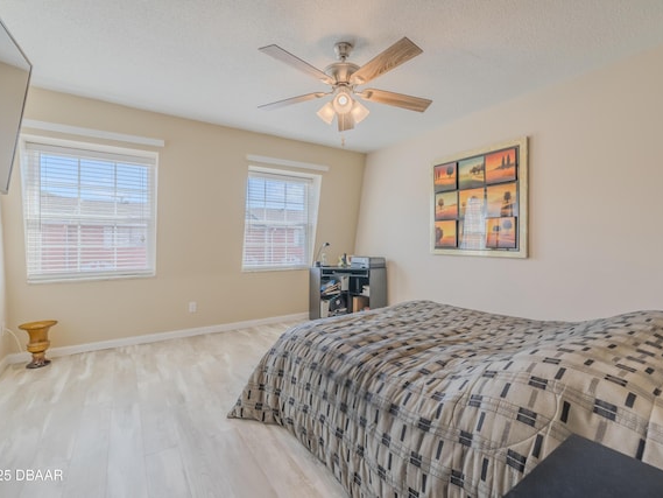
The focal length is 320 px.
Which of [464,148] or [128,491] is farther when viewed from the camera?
[464,148]

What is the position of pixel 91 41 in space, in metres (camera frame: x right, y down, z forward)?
(-1.67, -1.44, 2.31)

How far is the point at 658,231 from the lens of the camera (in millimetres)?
2255

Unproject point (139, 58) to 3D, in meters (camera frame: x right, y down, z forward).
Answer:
(-1.46, -1.44, 2.51)

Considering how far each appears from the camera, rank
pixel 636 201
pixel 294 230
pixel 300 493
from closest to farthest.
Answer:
pixel 300 493 < pixel 636 201 < pixel 294 230

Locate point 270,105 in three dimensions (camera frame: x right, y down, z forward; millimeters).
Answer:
(-471, -1125, 2560)

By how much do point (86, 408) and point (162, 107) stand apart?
281 cm

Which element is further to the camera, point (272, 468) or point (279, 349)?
point (279, 349)

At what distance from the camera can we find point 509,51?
91.1 inches

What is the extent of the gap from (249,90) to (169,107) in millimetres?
1047

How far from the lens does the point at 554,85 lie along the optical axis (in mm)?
2812

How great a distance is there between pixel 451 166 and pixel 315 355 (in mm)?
2863

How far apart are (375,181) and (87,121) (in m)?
3.50

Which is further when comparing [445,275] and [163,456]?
[445,275]

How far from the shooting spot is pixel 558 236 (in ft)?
9.25

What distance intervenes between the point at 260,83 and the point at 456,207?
2395 millimetres

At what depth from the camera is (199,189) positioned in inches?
154

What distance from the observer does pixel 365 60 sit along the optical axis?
246 cm

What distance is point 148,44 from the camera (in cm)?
232

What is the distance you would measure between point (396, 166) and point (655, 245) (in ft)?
9.55

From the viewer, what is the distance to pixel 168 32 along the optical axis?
2.18 m

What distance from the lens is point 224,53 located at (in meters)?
2.40

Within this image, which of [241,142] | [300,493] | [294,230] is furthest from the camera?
[294,230]
